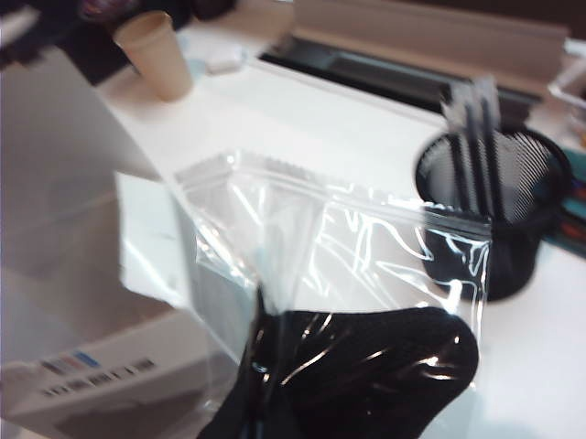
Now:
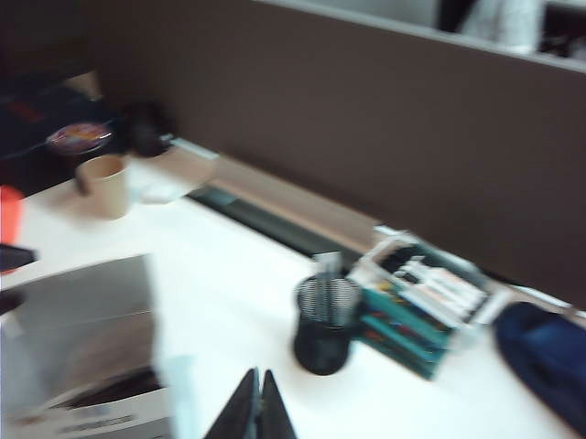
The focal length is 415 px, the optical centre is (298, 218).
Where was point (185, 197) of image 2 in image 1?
[261, 60]
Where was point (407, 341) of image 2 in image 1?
out of view
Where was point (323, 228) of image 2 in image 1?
[466, 67]
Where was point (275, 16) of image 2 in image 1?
out of view
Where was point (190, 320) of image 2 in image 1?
[266, 224]
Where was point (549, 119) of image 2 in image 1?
out of view
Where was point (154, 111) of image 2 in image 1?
out of view
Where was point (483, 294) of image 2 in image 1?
out of view
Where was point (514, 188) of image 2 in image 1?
out of view
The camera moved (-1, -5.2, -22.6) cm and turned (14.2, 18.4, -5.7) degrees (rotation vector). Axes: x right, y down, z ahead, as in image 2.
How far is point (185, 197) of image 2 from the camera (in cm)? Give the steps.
Match in image 1: (261, 60)
Lens distortion: small
Without the rotation = (261, 60) rotated by (-14.2, -18.4, 5.7) degrees = (136, 153)
Parallax in x = 136 - 185 = -49 px
Pixels from centre = 136 - 298 = -162 px
Depth = (focal length × move right - pixels from centre × move ahead) / parallax = (415 × (-1) - (-162) × (-22.6)) / (-49) = (-415 - 3661.2) / (-49) = -4076.2 / (-49) = 83.2 cm
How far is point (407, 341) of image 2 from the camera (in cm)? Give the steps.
Match in image 1: out of view, so can't triangulate
Depth ≈ 55.6 cm
